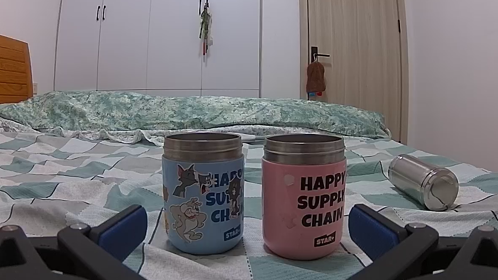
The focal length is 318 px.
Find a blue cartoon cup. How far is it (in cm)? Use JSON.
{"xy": [202, 193], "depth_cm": 27.7}
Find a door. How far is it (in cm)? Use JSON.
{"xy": [351, 16], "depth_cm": 234.3}
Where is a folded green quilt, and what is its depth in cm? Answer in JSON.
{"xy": [186, 111], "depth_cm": 121.4}
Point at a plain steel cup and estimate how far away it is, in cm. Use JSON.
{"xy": [423, 187], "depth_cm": 39.4}
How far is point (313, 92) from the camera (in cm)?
234.9
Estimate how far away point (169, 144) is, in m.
0.287
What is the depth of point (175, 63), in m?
2.323
